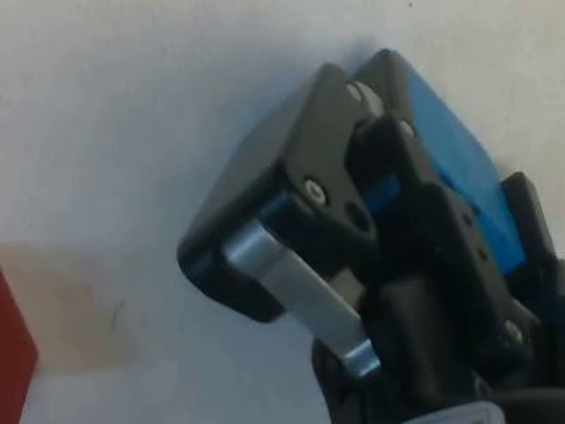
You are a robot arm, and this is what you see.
<question>what is distance of the spot at <420, 64> to the camera
Tell me briefly.</question>
<answer>257 mm from the camera.</answer>
<question>Is it more than 200 mm from the camera to the spot at <40, 246>? Write 1 for yes and 0 for no.</question>
<answer>1</answer>
<question>What's the camera depth reading for the spot at <52, 295>? Tell me briefly.</question>
<answer>Depth: 302 mm.</answer>
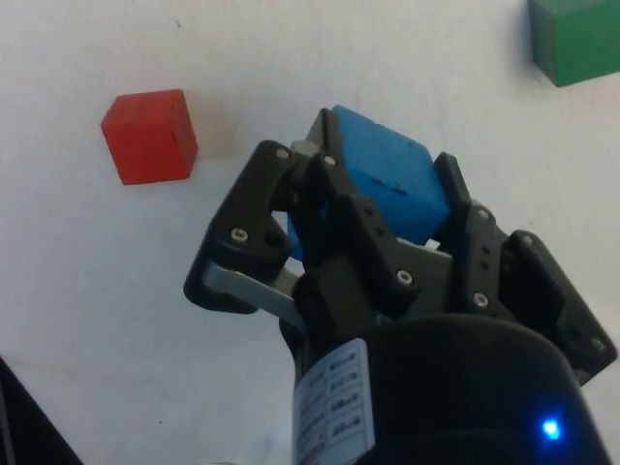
<question>what is distance of the spot at <404, 37> to the camera
Tell me briefly.</question>
<answer>416 mm from the camera.</answer>
<question>Is it more than 200 mm from the camera to the green cube at <576, 39>? Write 1 for yes and 0 for no.</question>
<answer>1</answer>
<question>What's the camera depth reading for the red cube at <147, 136>? Tell me briefly.</question>
<answer>Depth: 405 mm.</answer>
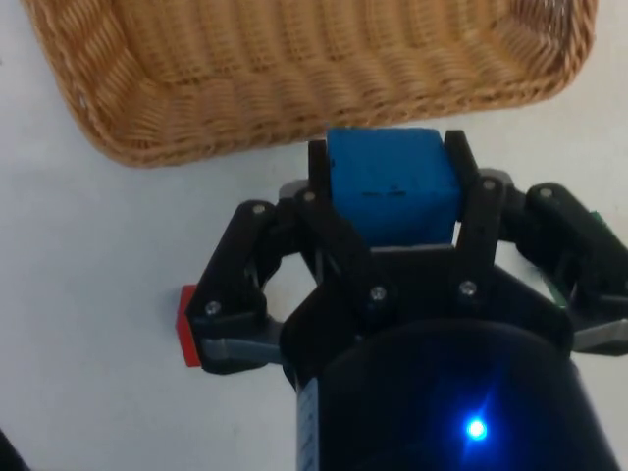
<question>what is distance of the spot at <139, 401> to the camera
Tell me briefly.</question>
<answer>595 mm from the camera.</answer>
<question>Is it more than 800 mm from the camera to the spot at <107, 320>? Write 1 for yes and 0 for no.</question>
<answer>0</answer>
<question>What's the camera depth reading for the spot at <182, 96>? Tell me briefly.</question>
<answer>Depth: 390 mm.</answer>
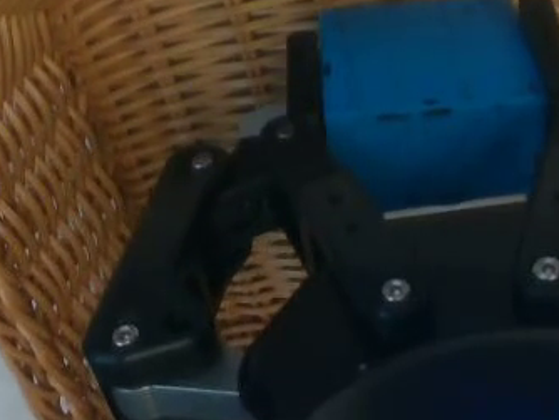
<question>what is distance of the spot at <14, 64> to the camera
Tell me briefly.</question>
<answer>282 mm from the camera.</answer>
<question>Is it more than 100 mm from the camera to the spot at <69, 99>? Write 1 for yes and 0 for no.</question>
<answer>1</answer>
<question>What's the camera depth reading for the spot at <194, 139>? Tell me briefly.</question>
<answer>Depth: 310 mm.</answer>
